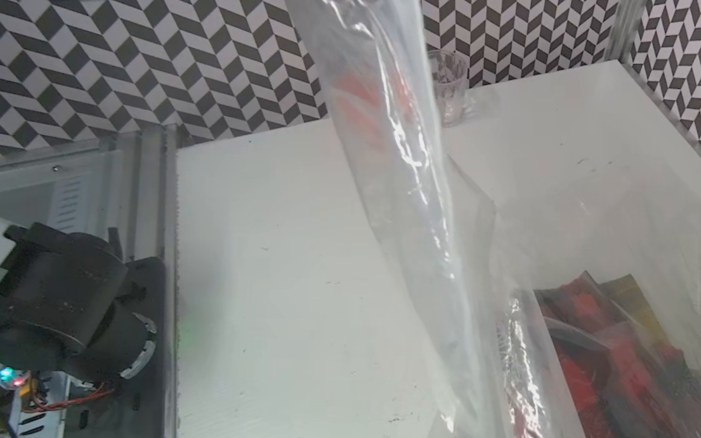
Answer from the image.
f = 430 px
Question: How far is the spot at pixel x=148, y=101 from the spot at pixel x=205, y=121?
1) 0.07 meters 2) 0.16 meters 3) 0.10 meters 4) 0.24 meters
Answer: 1) 0.07 meters

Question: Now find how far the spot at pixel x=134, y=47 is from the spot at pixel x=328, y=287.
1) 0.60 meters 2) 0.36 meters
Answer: 2) 0.36 meters

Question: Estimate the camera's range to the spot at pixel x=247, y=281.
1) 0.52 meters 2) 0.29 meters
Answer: 1) 0.52 meters

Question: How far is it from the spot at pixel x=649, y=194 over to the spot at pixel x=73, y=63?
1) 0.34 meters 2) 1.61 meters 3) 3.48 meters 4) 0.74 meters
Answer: 4) 0.74 meters

